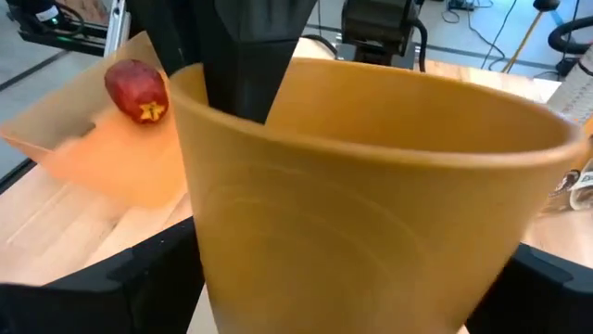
tool-frame up/down offset to the apple seen at (134, 83)	Up 2.5 cm.
the cup seen at (367, 199) position wrt fingertips	Right 0.1 cm, up 3.6 cm and back 5.5 cm.
fingertips to the apple seen at (134, 83) along approach axis	29.3 cm.
the apple seen at (134, 83) left-right relation to gripper	Left.
